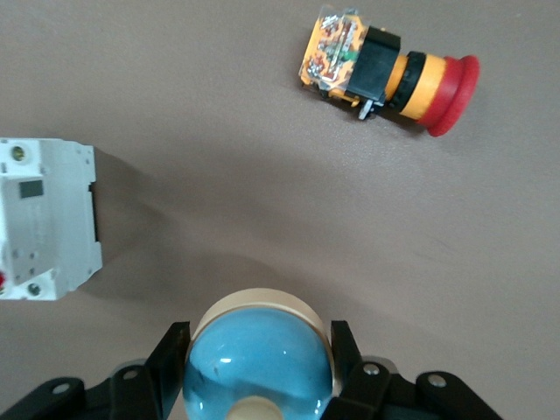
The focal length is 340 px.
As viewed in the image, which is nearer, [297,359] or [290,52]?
[297,359]

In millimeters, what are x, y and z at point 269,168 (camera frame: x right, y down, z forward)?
(-7, -24, 189)

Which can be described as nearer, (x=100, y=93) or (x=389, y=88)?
(x=389, y=88)

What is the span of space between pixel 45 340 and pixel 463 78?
0.277 m

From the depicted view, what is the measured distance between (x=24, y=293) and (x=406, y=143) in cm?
20.8

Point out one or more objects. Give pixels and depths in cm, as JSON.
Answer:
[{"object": "blue dome bell", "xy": [259, 367], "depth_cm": 12.1}]

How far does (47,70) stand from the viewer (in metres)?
0.184

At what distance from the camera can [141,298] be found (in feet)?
0.674

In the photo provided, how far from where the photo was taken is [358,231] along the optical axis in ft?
0.633

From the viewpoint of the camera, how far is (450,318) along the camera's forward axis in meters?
0.200

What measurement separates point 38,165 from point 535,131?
9.79 inches

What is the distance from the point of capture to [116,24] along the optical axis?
0.586 ft

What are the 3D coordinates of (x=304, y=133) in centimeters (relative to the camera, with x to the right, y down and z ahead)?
(1.2, -4.2, 18.5)

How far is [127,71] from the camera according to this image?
18.3 cm

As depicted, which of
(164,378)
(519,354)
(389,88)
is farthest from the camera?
(519,354)

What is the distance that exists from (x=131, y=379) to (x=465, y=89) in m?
0.172

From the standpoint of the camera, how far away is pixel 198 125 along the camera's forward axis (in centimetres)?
18.6

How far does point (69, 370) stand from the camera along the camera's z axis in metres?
0.216
